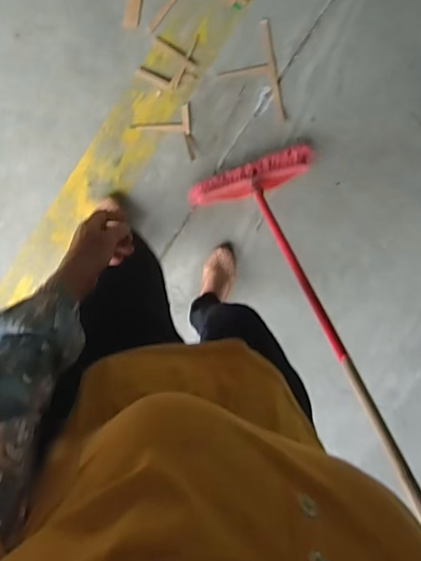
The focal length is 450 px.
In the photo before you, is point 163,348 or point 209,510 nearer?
point 209,510

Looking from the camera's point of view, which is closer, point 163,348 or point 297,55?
point 163,348

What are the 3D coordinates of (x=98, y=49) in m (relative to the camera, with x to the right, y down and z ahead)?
(-0.294, -0.606, 1.091)

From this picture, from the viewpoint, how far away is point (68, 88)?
1115 mm

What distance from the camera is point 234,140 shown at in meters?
1.173

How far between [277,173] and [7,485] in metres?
0.986

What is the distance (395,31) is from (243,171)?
53.2 centimetres

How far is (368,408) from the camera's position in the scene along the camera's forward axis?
781mm

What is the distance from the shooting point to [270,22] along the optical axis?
1083mm

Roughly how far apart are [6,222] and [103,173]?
0.296 metres

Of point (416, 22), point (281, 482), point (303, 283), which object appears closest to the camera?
point (281, 482)

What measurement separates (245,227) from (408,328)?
550 mm

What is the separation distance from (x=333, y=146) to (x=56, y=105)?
2.462ft

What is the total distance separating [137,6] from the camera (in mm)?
1064

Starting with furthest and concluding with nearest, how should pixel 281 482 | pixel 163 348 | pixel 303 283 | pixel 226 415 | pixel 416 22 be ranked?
pixel 416 22 > pixel 303 283 > pixel 163 348 > pixel 226 415 > pixel 281 482

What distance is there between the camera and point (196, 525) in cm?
24.4

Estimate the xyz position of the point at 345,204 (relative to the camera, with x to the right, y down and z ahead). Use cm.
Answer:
(37.5, -22.0, 124.1)

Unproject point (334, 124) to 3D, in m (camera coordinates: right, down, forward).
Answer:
(0.334, -0.427, 1.169)

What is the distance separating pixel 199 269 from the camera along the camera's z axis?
127.7cm

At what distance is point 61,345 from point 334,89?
1005 mm

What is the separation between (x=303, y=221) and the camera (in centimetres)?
127.1

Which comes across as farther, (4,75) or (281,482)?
(4,75)

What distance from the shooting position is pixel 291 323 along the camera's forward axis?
1353mm
